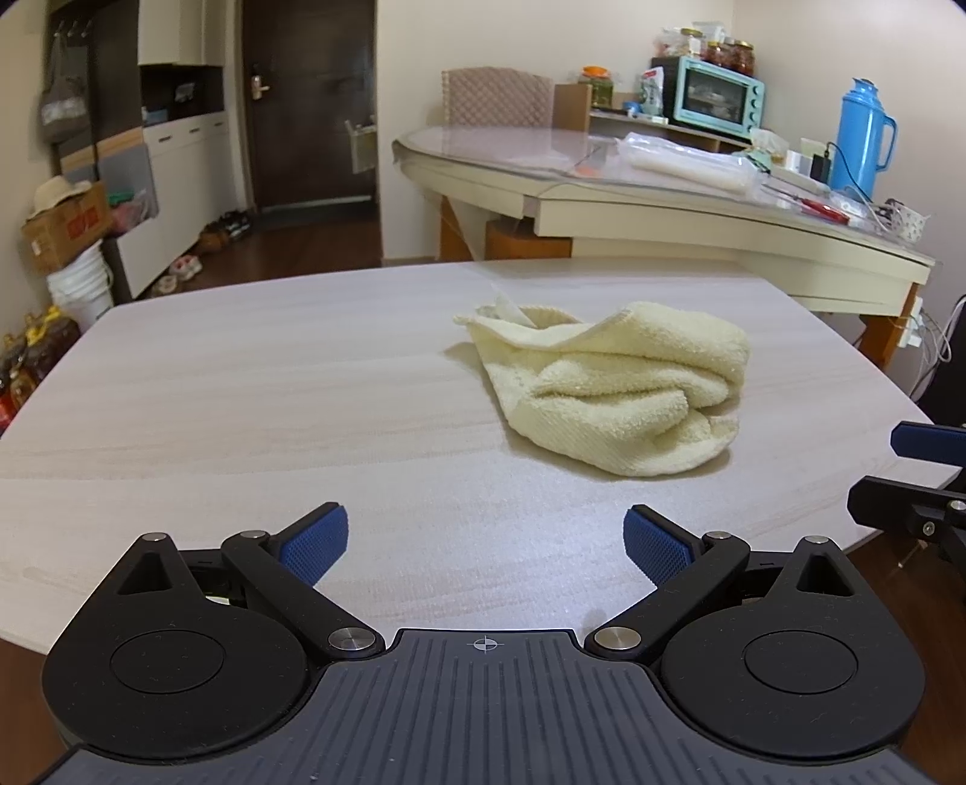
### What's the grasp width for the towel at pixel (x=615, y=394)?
7.6 centimetres

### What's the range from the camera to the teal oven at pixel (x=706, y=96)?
136.2 centimetres

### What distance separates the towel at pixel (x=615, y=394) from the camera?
23.7 centimetres

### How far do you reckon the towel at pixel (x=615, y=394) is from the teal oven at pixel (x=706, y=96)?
185.5 centimetres

